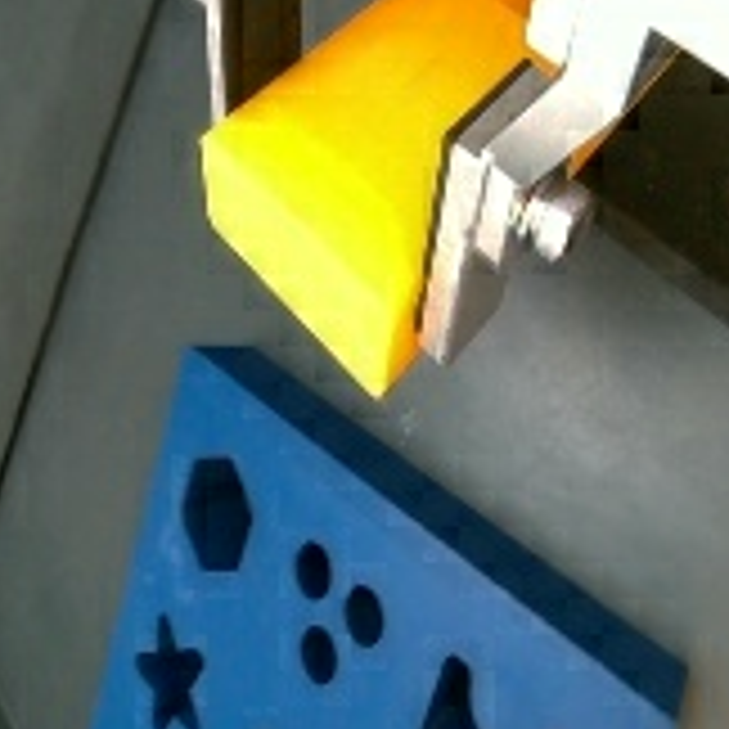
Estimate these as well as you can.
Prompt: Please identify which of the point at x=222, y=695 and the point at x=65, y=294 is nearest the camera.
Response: The point at x=222, y=695.

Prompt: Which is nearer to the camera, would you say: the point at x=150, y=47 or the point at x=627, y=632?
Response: The point at x=627, y=632.

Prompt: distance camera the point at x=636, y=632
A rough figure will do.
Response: 28 cm.

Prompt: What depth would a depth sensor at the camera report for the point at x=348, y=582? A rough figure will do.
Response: 29 cm.

